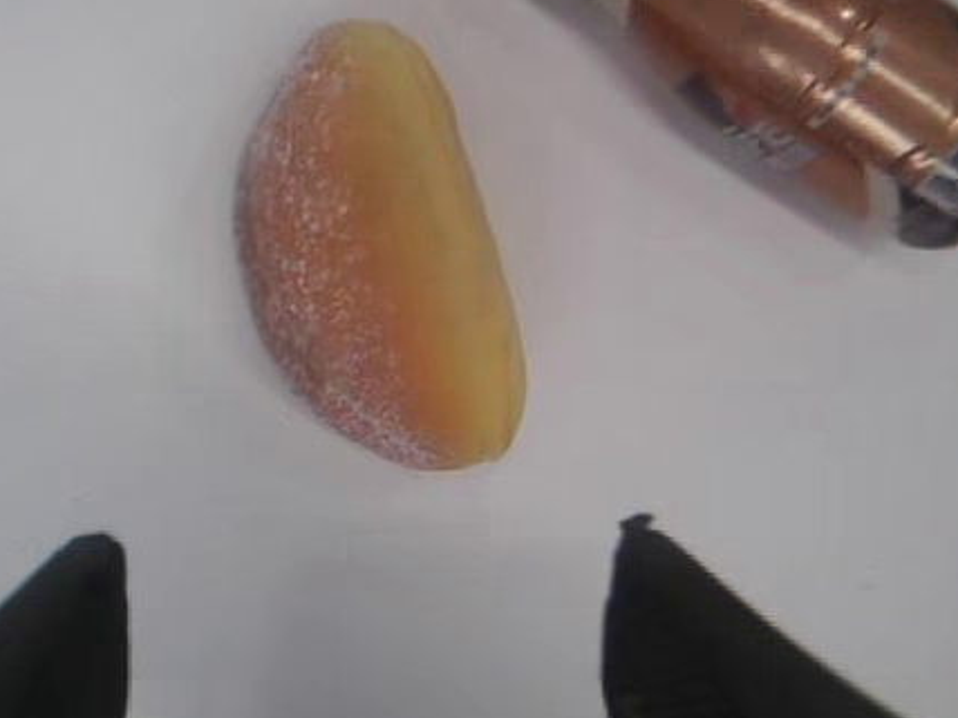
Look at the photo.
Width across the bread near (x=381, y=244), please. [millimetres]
60
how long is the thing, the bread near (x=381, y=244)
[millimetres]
109
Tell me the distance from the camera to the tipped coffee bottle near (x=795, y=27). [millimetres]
273
